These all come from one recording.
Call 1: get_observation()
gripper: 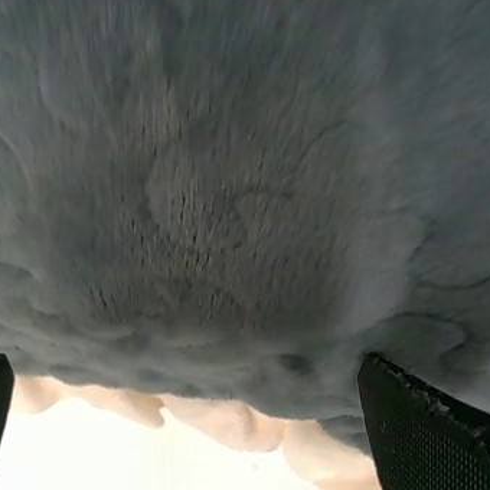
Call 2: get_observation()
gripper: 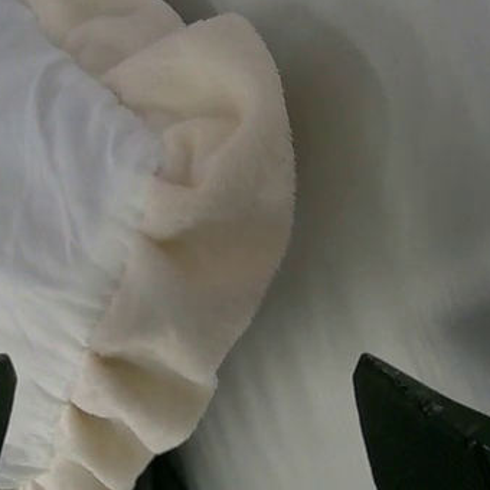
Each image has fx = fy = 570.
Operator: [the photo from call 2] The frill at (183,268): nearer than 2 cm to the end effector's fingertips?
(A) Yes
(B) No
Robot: (B) No
